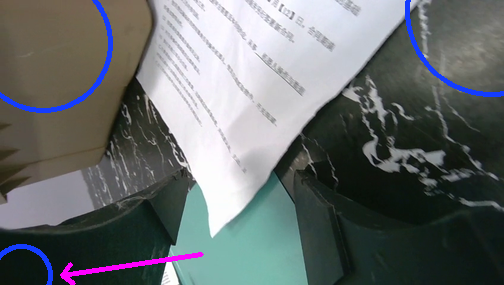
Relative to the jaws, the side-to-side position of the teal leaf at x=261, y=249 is 1.5 cm to the right.
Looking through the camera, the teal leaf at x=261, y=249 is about 19.7 cm away.
